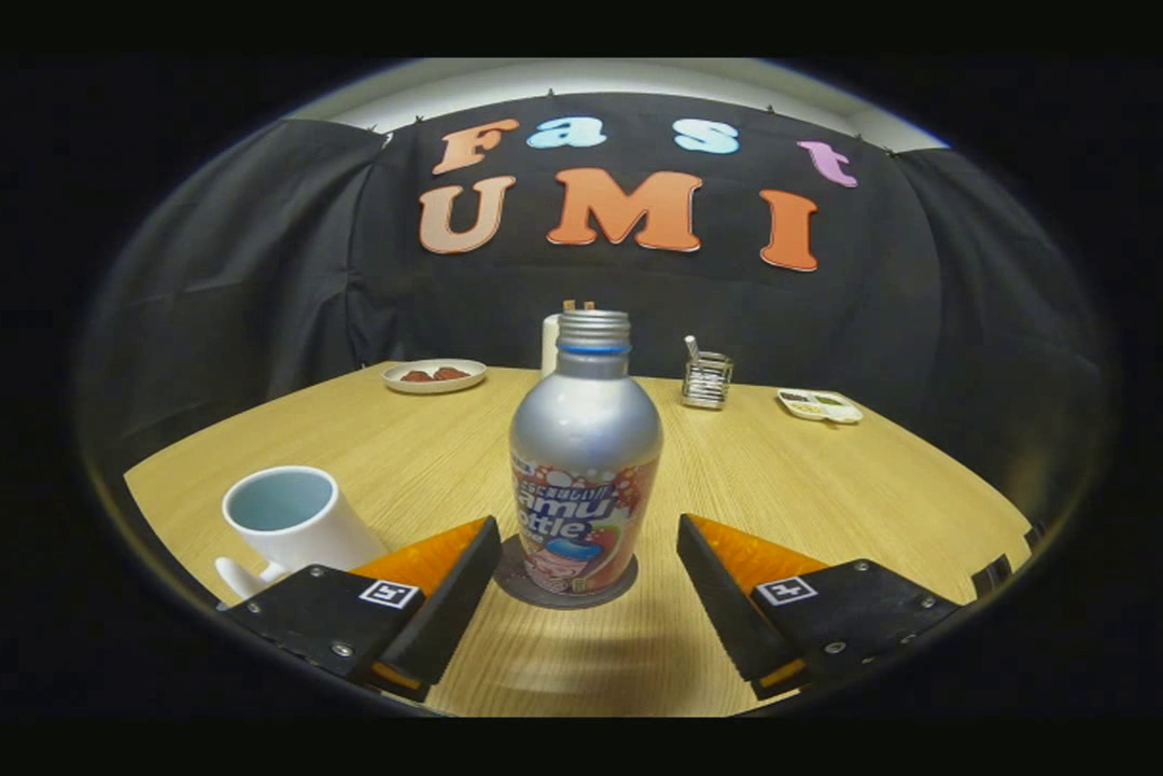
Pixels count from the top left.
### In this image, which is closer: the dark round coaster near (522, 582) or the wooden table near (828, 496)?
The dark round coaster

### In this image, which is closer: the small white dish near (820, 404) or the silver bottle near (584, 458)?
The silver bottle

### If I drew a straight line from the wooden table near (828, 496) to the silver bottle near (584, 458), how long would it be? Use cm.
32.0 centimetres

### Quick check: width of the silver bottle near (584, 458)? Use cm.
6.6 centimetres

